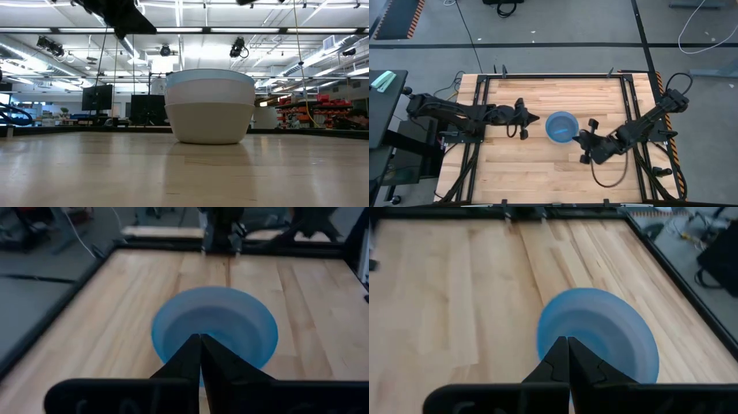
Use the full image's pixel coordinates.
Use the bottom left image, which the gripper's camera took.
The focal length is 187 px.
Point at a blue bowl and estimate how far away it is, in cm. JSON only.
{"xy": [214, 328], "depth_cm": 33.4}
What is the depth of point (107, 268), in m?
0.569
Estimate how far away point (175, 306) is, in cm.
30.4
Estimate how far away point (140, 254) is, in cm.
61.6
